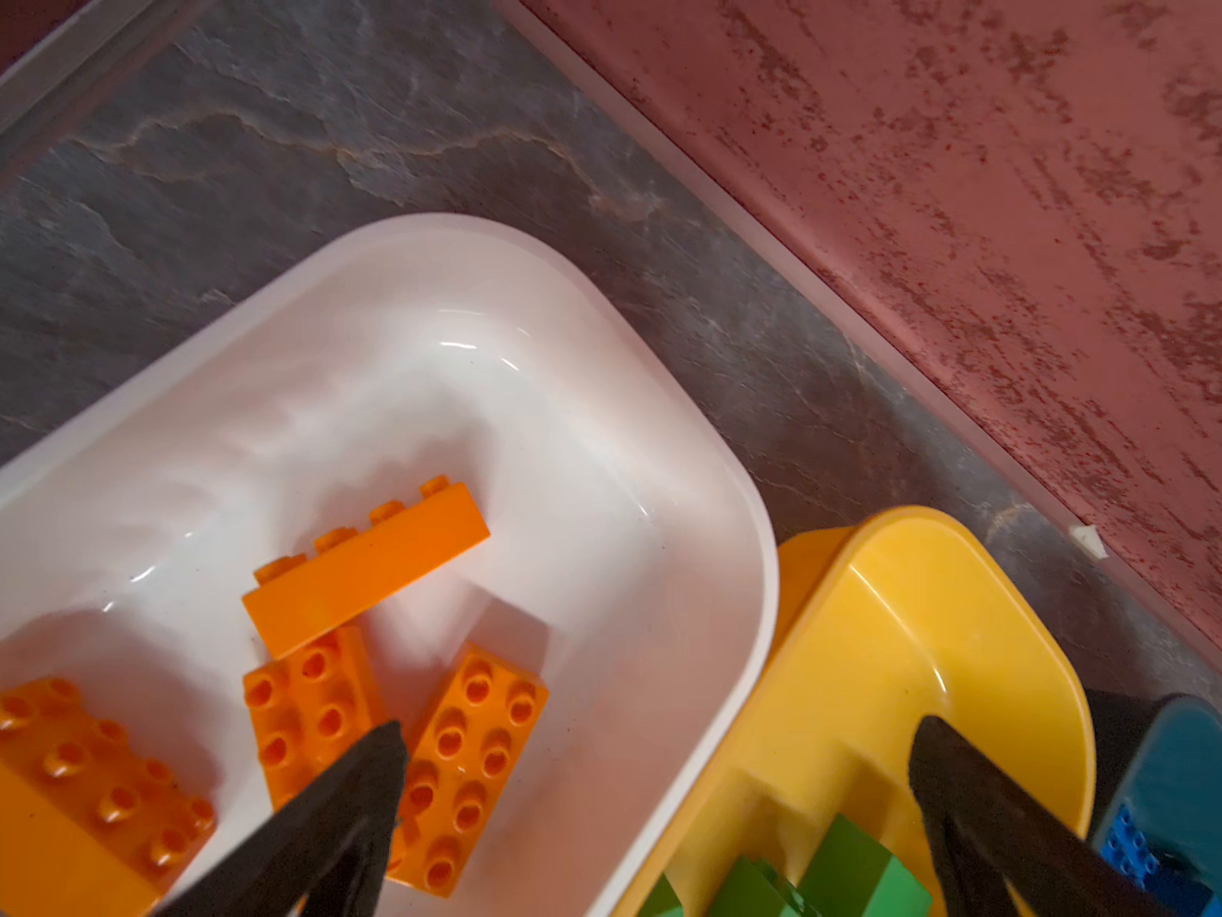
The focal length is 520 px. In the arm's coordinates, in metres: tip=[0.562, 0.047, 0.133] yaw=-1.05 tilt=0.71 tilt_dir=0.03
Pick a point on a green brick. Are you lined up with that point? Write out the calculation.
Green brick: pixel (858, 880)
Spot straight below the gripper: (542, 644)
Error right in the image ≈ 0.129 m
Error up in the image ≈ -0.095 m
Image right, in the arm's axes = (cos(yaw), sin(yaw)) = (cos(-1.05), sin(-1.05)) = (0.498, -0.867)
Image up, in the arm's axes = (-sin(yaw), cos(yaw)) = (0.867, 0.498)
Move = error right × image right + error up × image up = 0.129 × (0.498, -0.867) + (-0.095) × (0.867, 0.498) = (-0.018, -0.159) m
Target = tip + move = (0.562, 0.047) + (-0.018, -0.159) = (0.544, -0.112) m
Distance to move = √((-0.018)² + (-0.159)²) = 0.160 m
Lined up (within 0.02 m)? 0.160 ≥ 0.02, so no
